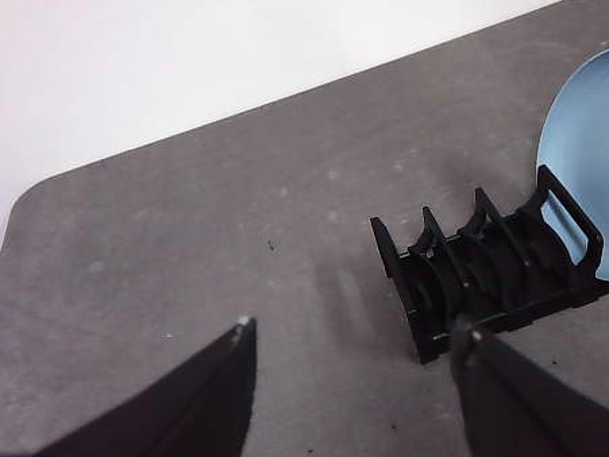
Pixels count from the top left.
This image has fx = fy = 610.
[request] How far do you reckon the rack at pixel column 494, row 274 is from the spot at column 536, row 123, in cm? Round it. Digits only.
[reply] 24
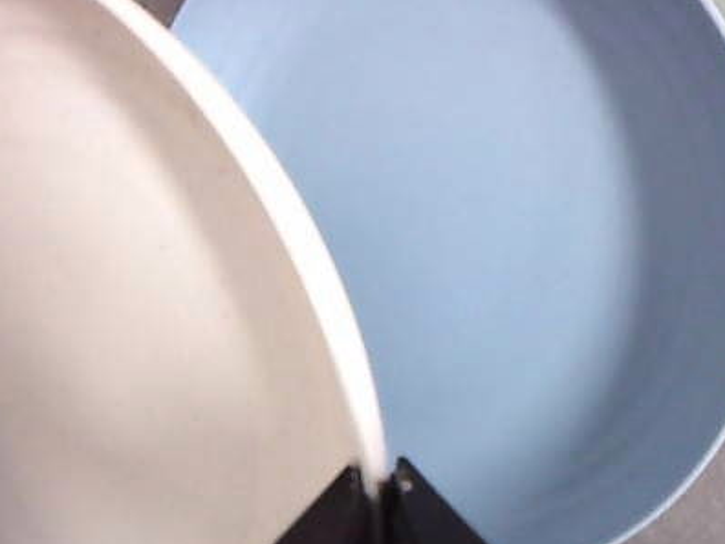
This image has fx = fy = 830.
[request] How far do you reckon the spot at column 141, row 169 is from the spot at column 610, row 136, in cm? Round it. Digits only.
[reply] 12
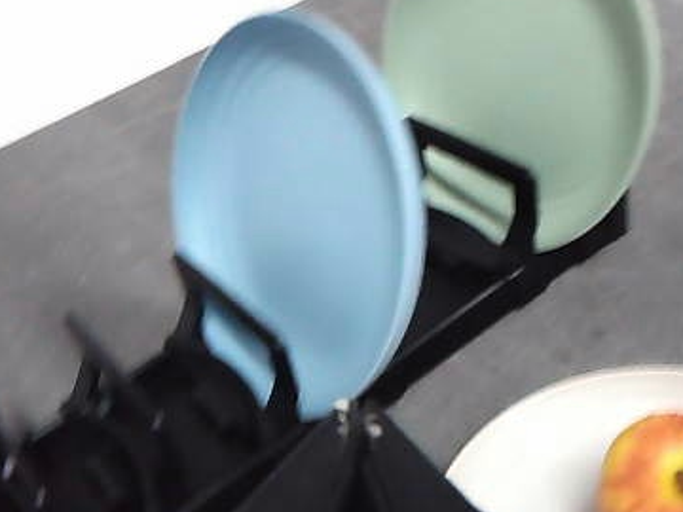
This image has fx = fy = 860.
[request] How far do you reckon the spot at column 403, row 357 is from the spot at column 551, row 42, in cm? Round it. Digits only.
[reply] 19
